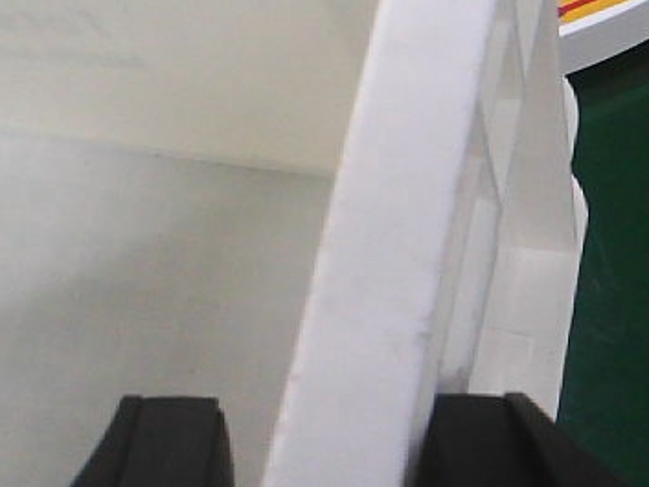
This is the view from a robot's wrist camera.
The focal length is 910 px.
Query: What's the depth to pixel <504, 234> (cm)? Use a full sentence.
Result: Measured from the camera, pixel <504, 234> is 34.3 cm away.
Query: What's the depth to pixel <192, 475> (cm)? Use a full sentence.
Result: Measured from the camera, pixel <192, 475> is 9.0 cm away.
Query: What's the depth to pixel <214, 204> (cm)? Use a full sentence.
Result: Measured from the camera, pixel <214, 204> is 36.9 cm away.
